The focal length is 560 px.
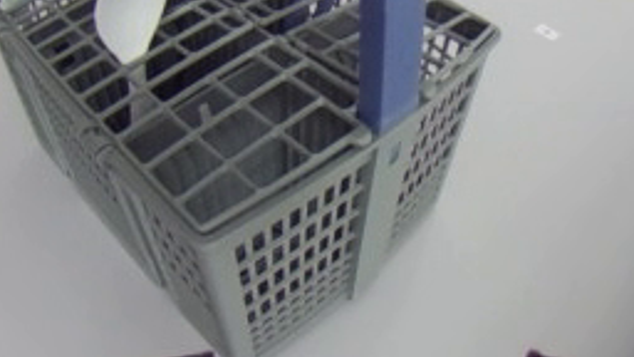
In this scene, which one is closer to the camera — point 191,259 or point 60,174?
point 191,259

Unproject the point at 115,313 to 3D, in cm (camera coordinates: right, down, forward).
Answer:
(-10.1, 6.5, 26.1)

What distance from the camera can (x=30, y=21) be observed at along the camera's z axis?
0.698ft

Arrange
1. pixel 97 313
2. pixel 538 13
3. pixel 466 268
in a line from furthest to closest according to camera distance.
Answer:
pixel 538 13 → pixel 466 268 → pixel 97 313

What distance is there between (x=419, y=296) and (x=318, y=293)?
63 mm

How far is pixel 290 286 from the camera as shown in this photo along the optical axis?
0.679 feet

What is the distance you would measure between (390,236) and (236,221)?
11.4 centimetres

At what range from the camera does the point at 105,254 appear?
11.12 inches

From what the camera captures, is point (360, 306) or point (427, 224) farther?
point (427, 224)

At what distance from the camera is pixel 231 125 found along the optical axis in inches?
6.95

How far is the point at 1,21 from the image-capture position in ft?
0.706

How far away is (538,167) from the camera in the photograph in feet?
1.073

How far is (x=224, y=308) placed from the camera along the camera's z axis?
18.4cm

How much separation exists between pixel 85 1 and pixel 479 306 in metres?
0.233

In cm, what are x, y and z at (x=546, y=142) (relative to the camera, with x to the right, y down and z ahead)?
(14.6, -2.5, 34.1)

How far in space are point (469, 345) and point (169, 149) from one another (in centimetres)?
17.0

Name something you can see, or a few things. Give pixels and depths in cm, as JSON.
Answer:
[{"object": "basket", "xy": [266, 177], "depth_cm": 16.7}]

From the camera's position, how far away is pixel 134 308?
263 mm
